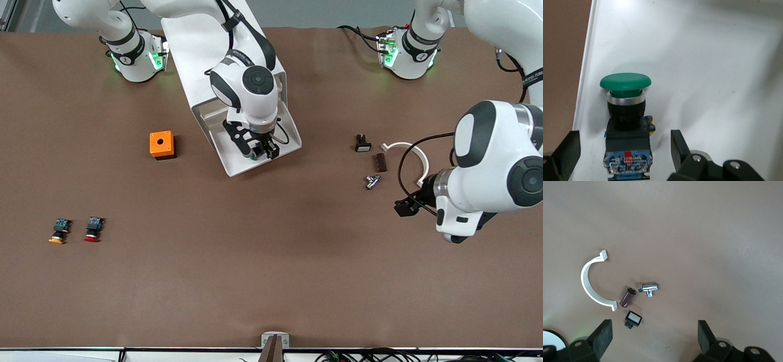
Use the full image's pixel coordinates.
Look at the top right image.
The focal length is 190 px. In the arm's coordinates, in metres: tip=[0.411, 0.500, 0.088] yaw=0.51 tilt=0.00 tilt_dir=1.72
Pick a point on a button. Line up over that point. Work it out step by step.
Button: pixel (625, 118)
Spot straight below the gripper: (625, 137)
Error right in the image ~ 0.003 m
Error up in the image ~ 0.027 m
Image right, in the arm's axes = (cos(yaw), sin(yaw)) = (cos(0.51), sin(0.51)) = (0.873, 0.488)
Image up, in the arm's axes = (-sin(yaw), cos(yaw)) = (-0.488, 0.873)
Move = error right * image right + error up * image up = 0.003 * (0.873, 0.488) + 0.027 * (-0.488, 0.873) = (-0.011, 0.025) m
New position = tip + move = (0.411, 0.500) + (-0.011, 0.025) = (0.400, 0.525) m
Distance to move = sqrt((-0.011)**2 + 0.025**2) = 0.027 m
Lined up to begin with (within 0.02 m)? 0.027 >= 0.02, so no
